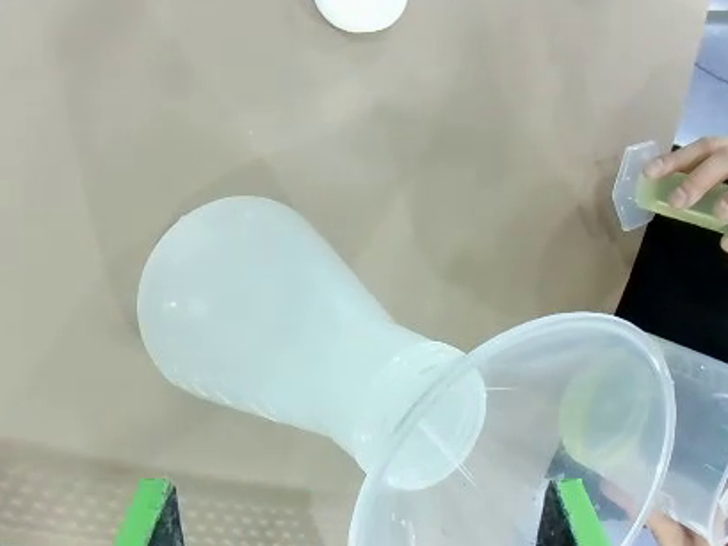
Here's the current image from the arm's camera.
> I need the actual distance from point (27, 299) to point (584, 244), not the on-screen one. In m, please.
0.381 m
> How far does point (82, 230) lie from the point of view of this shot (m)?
0.278 m
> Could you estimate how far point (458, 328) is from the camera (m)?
0.416 m
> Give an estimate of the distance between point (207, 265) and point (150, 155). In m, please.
0.063 m
